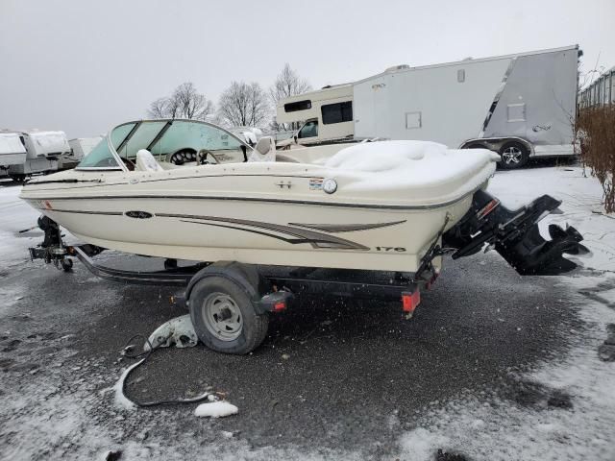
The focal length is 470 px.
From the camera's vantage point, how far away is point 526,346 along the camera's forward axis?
3.25m

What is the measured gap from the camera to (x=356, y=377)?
3.01 m

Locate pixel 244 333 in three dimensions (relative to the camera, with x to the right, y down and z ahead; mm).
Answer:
(-439, 720, 3299)

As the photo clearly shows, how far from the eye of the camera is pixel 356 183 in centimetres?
283

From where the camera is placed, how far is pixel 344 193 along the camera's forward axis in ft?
9.29

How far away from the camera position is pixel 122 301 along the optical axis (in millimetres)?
4797

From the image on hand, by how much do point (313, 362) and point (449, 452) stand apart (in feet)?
3.87

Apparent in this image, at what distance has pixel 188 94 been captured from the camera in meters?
59.3

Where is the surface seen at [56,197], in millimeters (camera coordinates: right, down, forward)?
(-2289, -302, 4312)

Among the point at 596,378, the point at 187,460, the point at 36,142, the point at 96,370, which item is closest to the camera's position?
the point at 187,460

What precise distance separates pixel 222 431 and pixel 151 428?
412mm

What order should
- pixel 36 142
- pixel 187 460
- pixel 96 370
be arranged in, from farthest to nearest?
pixel 36 142 > pixel 96 370 > pixel 187 460

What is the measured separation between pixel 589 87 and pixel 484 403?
10502 mm

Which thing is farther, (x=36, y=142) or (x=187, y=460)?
(x=36, y=142)

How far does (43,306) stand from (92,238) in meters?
1.06

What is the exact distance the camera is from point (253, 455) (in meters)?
2.36

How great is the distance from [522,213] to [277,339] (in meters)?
2.03

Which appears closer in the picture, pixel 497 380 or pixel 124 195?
pixel 497 380

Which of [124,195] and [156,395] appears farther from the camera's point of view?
[124,195]

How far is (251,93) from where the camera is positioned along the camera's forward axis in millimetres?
63125

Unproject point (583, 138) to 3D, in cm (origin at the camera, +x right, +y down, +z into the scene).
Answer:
(485, -161, 830)

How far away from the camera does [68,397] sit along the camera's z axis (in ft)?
9.92

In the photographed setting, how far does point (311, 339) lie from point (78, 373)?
1.68 m
